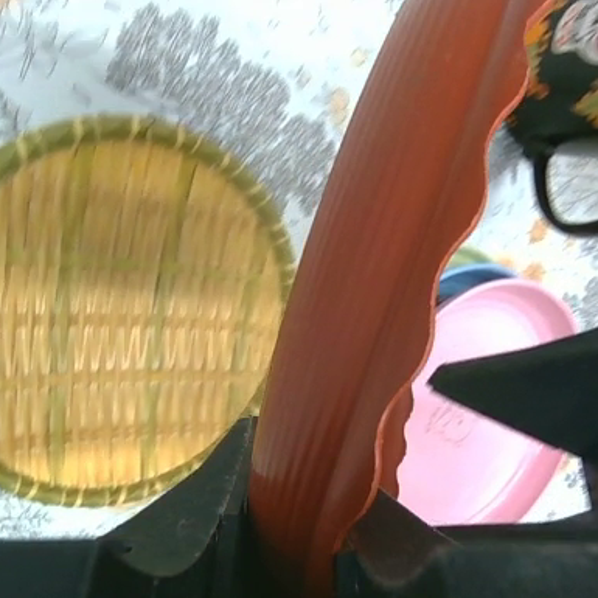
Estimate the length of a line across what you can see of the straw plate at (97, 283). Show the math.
Actual size ~ 17.0 cm
Edges: (39, 501), (139, 119)
Size in pixels = sqrt((139 - 39)**2 + (501 - 119)**2) = 395 px
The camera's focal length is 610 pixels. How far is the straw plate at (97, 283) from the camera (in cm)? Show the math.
Depth = focal length * actual size / size in pixels = 610 * 17.0 / 395 = 26.3 cm
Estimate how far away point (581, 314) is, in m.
0.524
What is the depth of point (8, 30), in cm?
22.8
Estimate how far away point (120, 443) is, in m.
0.296
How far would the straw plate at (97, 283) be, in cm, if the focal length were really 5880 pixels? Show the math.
Depth = focal length * actual size / size in pixels = 5880 * 17.0 / 395 = 253.1 cm
